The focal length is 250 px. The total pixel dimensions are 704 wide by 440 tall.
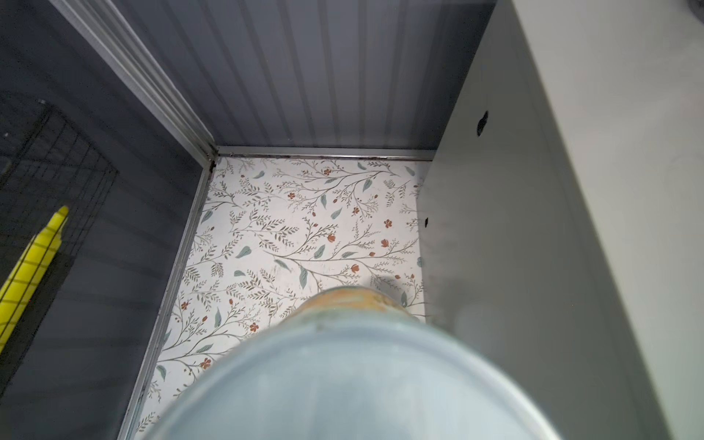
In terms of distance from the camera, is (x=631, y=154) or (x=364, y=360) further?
(x=631, y=154)

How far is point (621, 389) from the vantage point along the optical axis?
0.104m

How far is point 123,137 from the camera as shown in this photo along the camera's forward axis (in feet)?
1.362

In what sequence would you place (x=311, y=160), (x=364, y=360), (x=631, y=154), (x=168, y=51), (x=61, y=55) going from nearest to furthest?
(x=364, y=360) → (x=631, y=154) → (x=61, y=55) → (x=168, y=51) → (x=311, y=160)

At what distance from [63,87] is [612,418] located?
1.983 ft

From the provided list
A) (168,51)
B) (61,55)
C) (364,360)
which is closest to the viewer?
(364,360)

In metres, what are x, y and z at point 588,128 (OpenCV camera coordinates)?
(0.133, -0.049, 0.139)

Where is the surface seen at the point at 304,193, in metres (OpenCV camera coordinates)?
(-0.102, -0.055, 0.533)

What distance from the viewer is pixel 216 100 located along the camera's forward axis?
1.636 feet

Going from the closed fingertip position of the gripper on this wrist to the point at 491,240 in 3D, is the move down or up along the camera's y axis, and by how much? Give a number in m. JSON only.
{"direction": "up", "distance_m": 0.035}

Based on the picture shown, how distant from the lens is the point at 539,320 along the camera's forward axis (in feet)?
0.505

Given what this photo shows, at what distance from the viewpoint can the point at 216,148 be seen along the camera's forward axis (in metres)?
0.609

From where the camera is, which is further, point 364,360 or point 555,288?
point 555,288

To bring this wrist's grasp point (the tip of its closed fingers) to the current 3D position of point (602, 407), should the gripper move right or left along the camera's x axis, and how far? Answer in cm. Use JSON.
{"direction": "right", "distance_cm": 11.5}

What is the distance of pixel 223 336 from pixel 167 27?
0.473 metres

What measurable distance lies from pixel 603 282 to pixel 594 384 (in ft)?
0.153

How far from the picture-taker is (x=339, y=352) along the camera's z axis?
7.6cm

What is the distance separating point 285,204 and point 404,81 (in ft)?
1.048

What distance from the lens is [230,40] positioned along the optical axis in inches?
15.44

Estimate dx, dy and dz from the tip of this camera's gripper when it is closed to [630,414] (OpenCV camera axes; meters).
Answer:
(0.114, 0.023, 0.006)

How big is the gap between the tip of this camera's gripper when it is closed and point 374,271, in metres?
0.375

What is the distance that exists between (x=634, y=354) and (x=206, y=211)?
603 mm

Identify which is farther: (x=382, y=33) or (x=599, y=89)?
(x=382, y=33)

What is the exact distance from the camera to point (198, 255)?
48.6 centimetres

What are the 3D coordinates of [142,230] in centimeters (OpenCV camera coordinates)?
(-38.7, 1.7, 45.4)

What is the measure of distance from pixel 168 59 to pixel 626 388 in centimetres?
63.0

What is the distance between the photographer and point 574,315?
12.8 cm
